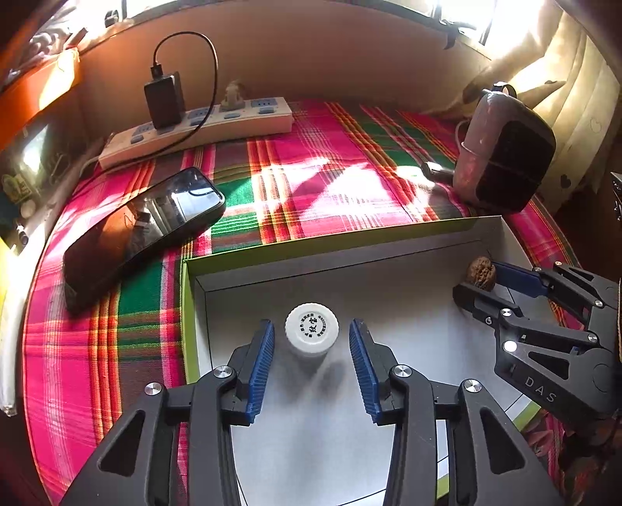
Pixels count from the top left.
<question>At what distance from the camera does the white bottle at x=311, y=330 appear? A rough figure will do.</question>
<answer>Estimated at 4 in.</answer>
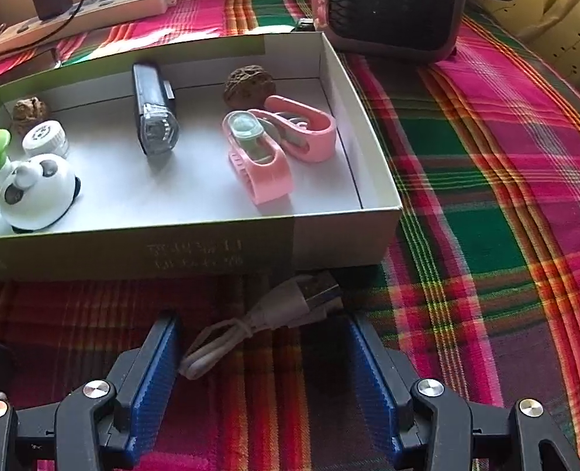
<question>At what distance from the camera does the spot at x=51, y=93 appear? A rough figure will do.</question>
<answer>Estimated at 8 in.</answer>
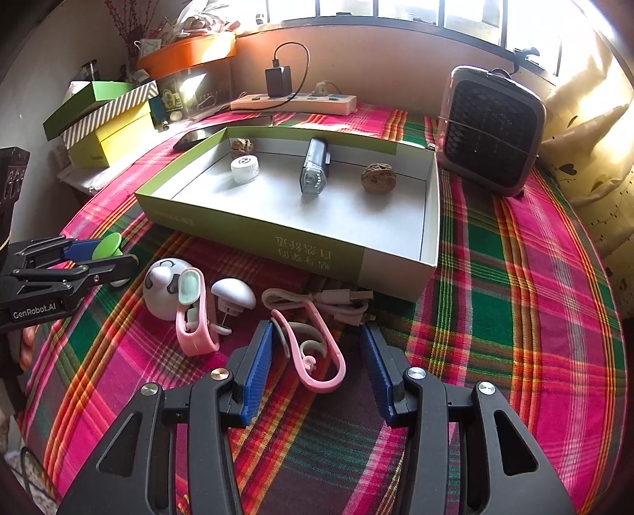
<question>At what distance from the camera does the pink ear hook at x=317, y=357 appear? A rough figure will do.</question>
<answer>Estimated at 5 in.</answer>
